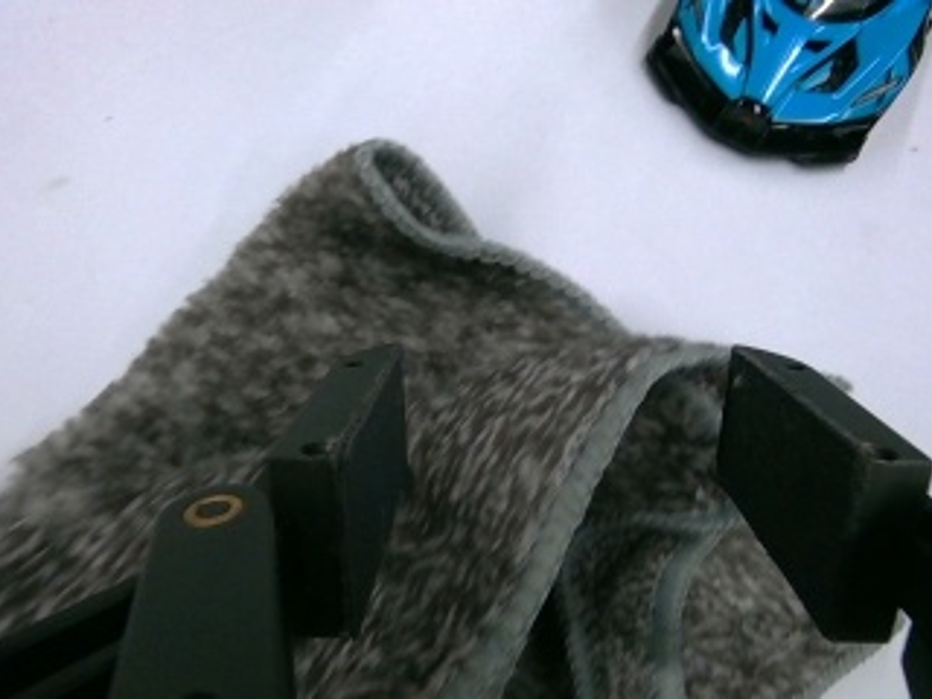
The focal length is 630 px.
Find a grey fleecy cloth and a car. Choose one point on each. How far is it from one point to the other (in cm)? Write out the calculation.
Grey fleecy cloth: pixel (566, 514), depth: about 10.0 cm
Car: pixel (784, 71), depth: about 17.5 cm
Offset in the image plane: about 12.4 cm
Depth offset = 17.5 - 10.0 = 7.5 cm
Distance = sqrt(offset in the image plane^2 + depth offset^2) = sqrt(12.4^2 + 7.5^2) = 14.5 cm
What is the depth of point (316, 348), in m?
0.14
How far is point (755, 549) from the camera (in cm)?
13.3
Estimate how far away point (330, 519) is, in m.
0.07
